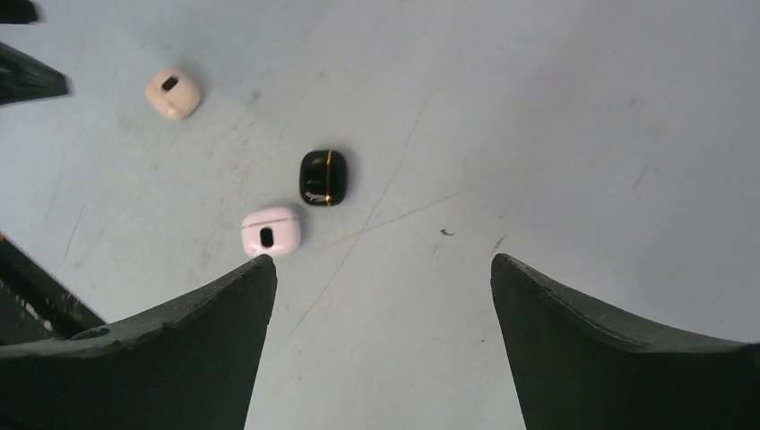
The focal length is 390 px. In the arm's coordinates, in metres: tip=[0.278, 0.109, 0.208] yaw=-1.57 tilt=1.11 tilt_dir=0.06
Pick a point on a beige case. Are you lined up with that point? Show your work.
Beige case: at (172, 93)
Going straight down, the gripper lands at: (408, 284)
Offset right in the image ≈ -0.229 m
Offset up in the image ≈ 0.186 m
Image right, in the arm's axes = (cos(yaw), sin(yaw)) = (cos(-1.57), sin(-1.57)) = (0.001, -1.000)
Image up, in the arm's axes = (-sin(yaw), cos(yaw)) = (1.000, 0.001)
Move = offset right × image right + offset up × image up = -0.229 × (0.001, -1.000) + 0.186 × (1.000, 0.001) = (0.186, 0.229) m
Goal = tip + move = (0.278, 0.109) + (0.186, 0.229) = (0.464, 0.338) m
Length of the move = √(0.186² + 0.229²) = 0.295 m
Lined up (within 0.02 m)? 0.295 ≥ 0.02, so no
